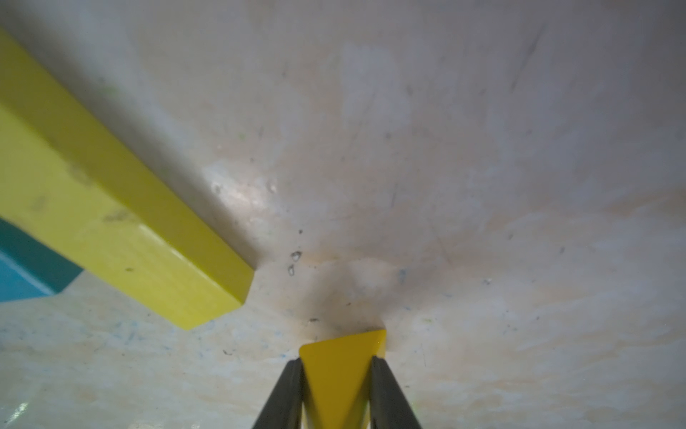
(1) So is the yellow bar seen at (82, 195) closer to the fingertips, or the yellow triangle seen at (337, 361)?
Solution: yellow triangle
